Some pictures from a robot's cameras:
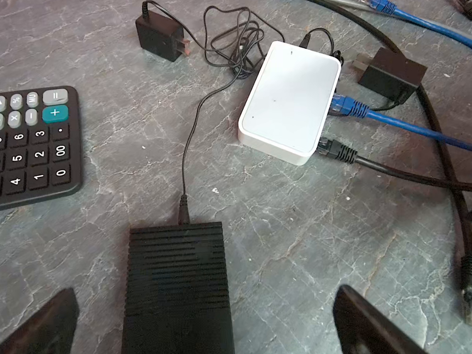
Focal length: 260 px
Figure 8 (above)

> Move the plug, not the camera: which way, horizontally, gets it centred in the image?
Left.
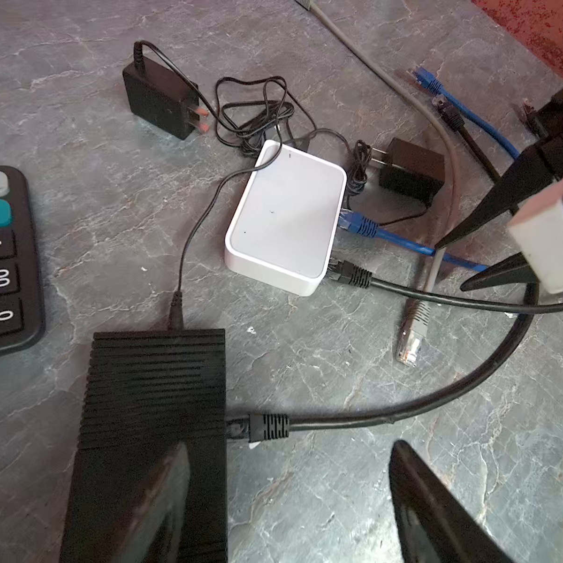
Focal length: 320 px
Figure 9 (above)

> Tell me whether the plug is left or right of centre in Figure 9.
Left.
